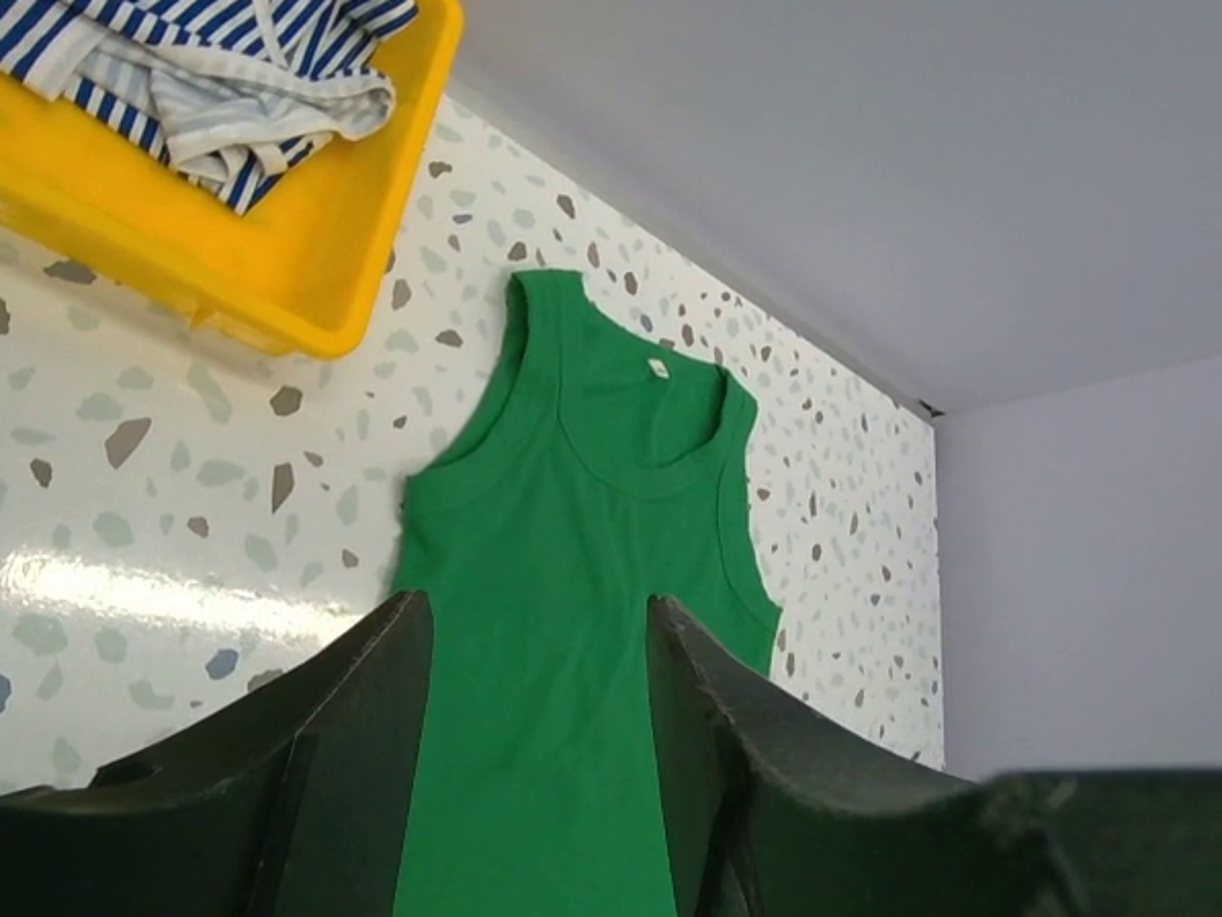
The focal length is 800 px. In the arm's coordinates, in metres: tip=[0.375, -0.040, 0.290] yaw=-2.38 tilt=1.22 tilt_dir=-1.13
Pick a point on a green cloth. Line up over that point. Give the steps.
Green cloth: at (588, 494)
Spot straight below the gripper: (140, 647)
Error right in the image ≈ 0.264 m
Error up in the image ≈ 0.112 m
Image right, in the arm's axes = (cos(yaw), sin(yaw)) = (cos(-2.38), sin(-2.38)) = (-0.724, -0.690)
Image up, in the arm's axes = (-sin(yaw), cos(yaw)) = (0.690, -0.724)
Move = error right · image right + error up · image up = 0.264 · (-0.724, -0.690) + 0.112 · (0.690, -0.724) = (-0.114, -0.263) m
New position = tip + move = (0.375, -0.040) + (-0.114, -0.263) = (0.261, -0.303) m
Distance to move = √((-0.114)² + (-0.263)²) = 0.287 m
Lined up before moving (within 0.02 m)? 0.287 ≥ 0.02, so no
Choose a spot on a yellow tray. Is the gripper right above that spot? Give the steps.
Yellow tray: at (283, 275)
Spot straight below the gripper: (140, 647)
Error right in the image ≈ 0.042 m
Error up in the image ≈ 0.195 m
Image right, in the arm's axes = (cos(yaw), sin(yaw)) = (cos(-2.38), sin(-2.38)) = (-0.724, -0.690)
Image up, in the arm's axes = (-sin(yaw), cos(yaw)) = (0.690, -0.724)
Move = error right · image right + error up · image up = 0.042 · (-0.724, -0.690) + 0.195 · (0.690, -0.724) = (0.104, -0.170) m
New position = tip + move = (0.375, -0.040) + (0.104, -0.170) = (0.479, -0.210) m
Distance to move = √(0.104² + (-0.170)²) = 0.199 m
Lined up (within 0.02 m)? 0.199 ≥ 0.02, so no
